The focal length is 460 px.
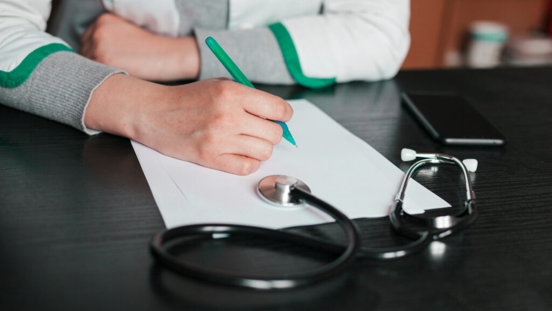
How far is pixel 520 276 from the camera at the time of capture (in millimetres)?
316

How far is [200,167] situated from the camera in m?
0.45

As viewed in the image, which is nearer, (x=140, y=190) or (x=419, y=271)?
(x=419, y=271)

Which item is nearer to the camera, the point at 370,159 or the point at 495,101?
the point at 370,159

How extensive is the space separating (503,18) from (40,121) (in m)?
2.18

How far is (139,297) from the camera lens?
0.28 m

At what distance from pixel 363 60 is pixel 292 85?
12cm

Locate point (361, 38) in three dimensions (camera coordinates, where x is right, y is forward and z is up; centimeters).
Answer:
(14, 75, 19)

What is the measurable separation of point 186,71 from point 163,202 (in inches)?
13.8

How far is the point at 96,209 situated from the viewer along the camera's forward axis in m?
0.36

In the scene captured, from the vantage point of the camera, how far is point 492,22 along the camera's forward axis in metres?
2.14

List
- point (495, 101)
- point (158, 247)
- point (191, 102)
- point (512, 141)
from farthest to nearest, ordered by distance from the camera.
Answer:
point (495, 101)
point (512, 141)
point (191, 102)
point (158, 247)

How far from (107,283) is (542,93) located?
29.3 inches

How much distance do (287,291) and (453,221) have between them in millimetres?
155

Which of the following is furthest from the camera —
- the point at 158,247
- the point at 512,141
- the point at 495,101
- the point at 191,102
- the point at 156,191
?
the point at 495,101

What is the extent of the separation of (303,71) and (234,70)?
245 millimetres

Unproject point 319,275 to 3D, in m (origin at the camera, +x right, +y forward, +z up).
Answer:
(0.03, 0.28, -0.07)

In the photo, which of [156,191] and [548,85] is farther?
[548,85]

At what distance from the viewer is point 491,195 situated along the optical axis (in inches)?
16.9

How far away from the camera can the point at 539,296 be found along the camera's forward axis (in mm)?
297

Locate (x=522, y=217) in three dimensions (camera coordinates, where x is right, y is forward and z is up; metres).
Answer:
(0.21, 0.39, -0.05)

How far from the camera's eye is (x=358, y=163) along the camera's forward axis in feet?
1.56

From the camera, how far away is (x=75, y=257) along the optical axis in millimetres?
306
